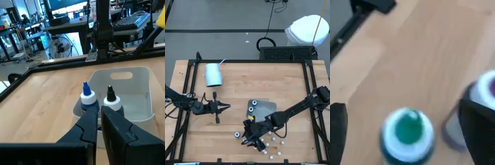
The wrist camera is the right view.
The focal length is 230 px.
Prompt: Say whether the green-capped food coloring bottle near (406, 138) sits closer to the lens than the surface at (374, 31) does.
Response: Yes

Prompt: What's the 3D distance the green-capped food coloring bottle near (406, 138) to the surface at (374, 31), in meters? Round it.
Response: Approximately 0.18 m

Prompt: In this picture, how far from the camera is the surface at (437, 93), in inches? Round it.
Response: Approximately 9 in

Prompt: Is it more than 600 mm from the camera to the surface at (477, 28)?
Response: No

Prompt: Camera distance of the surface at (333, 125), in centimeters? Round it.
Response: Approximately 8 cm

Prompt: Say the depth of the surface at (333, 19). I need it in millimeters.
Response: Approximately 1161 mm

